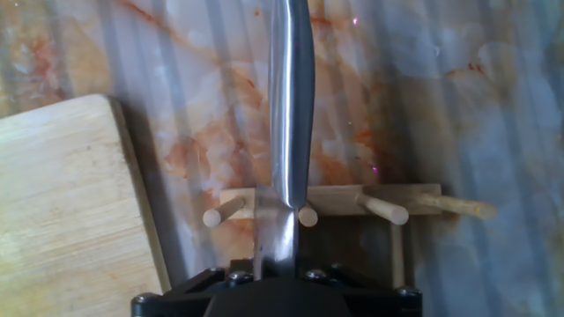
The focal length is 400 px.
The spot at (511,246) appears at a camera distance of 29.5 centimeters.
The spot at (303,232) has a depth from the camera of 29.5 centimeters.
The spot at (122,48) is at a depth of 29.8 centimeters.
The depth of the spot at (219,184) is 29.6 centimeters.
The camera is separated from the spot at (416,246) by 29.4 centimeters.
The spot at (9,298) is at a depth of 27.6 centimeters.
From where the picture was taken, the spot at (340,43) is about 29.8 centimeters away.
